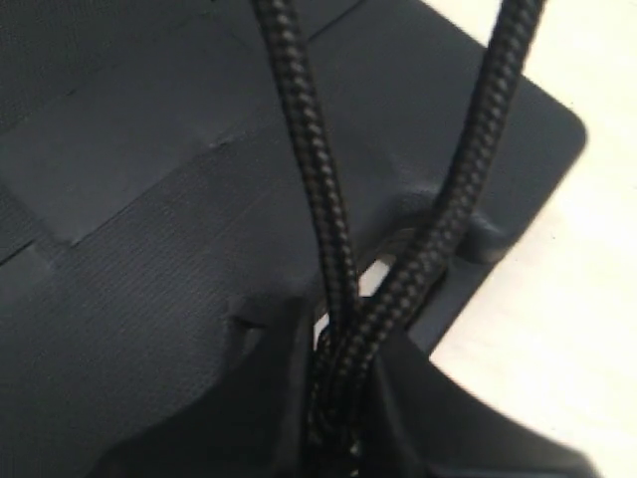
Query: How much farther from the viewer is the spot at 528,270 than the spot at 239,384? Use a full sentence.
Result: Relative to the camera, the spot at 528,270 is deeper than the spot at 239,384 by 176 millimetres.
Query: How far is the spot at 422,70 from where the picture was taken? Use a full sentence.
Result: The z-distance from the camera to the spot at 422,70 is 198 millimetres.
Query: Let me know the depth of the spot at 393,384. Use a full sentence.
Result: The estimated depth of the spot at 393,384 from the camera is 77 millimetres.
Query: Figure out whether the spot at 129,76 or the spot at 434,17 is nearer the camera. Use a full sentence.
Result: Checking the spot at 434,17 against the spot at 129,76, the one with less depth is the spot at 129,76.
